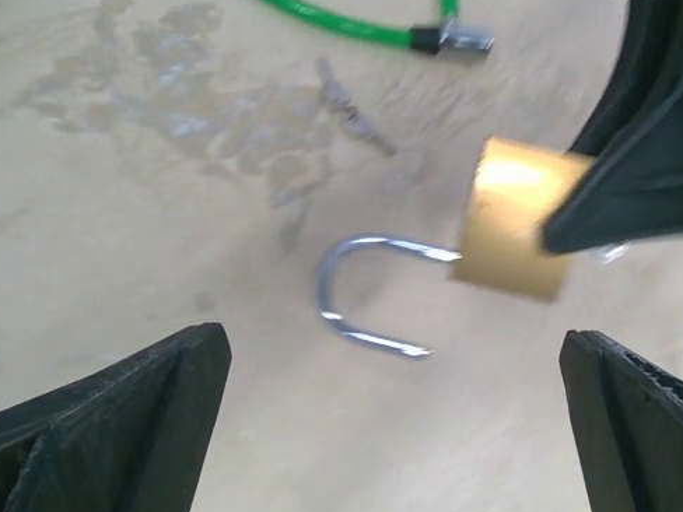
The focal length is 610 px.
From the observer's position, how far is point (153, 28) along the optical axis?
386 millimetres

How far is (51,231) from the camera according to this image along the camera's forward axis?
13.26 inches

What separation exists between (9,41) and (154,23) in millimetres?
79

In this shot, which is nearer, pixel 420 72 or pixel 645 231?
pixel 645 231

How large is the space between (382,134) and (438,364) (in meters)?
0.155

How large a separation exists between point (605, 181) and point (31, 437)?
0.724 feet

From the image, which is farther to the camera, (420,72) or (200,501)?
(420,72)

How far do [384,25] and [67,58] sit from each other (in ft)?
0.668

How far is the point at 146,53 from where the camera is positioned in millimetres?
380

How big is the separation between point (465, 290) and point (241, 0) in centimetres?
24.1

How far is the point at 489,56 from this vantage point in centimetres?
44.7

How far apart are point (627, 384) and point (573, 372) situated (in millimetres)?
36

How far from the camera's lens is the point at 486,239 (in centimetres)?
25.9

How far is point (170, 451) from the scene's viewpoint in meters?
0.122

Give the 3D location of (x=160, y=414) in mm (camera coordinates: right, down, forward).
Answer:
(-33, 29, 117)

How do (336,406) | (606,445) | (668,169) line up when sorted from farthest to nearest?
(336,406)
(668,169)
(606,445)

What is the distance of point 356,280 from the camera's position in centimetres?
37.0

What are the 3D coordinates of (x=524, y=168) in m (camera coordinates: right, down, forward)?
(0.079, -0.038, 0.251)

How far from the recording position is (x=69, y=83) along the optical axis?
0.363 m

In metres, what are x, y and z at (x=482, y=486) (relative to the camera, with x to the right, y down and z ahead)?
(0.084, 0.136, 0.351)

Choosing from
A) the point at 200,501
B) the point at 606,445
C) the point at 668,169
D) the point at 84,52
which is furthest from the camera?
the point at 84,52

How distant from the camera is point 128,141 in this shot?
1.183 feet

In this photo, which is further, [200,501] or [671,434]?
[200,501]
